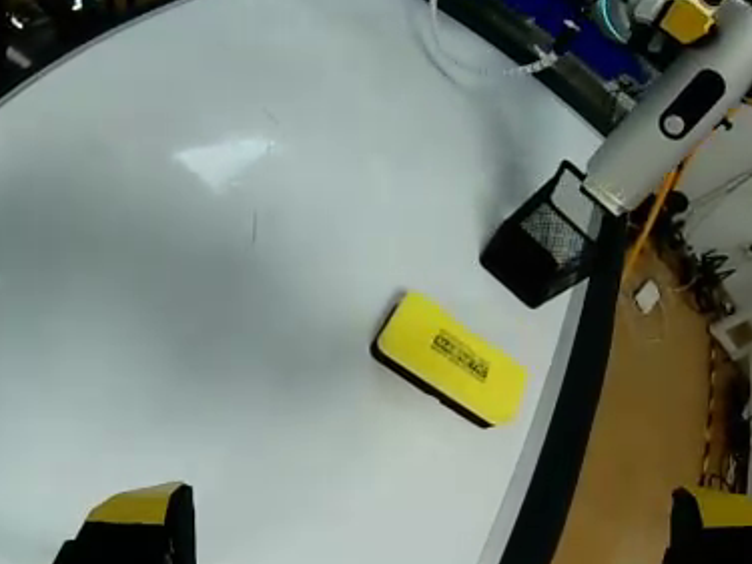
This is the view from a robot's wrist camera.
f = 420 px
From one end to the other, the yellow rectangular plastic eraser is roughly 111 mm.
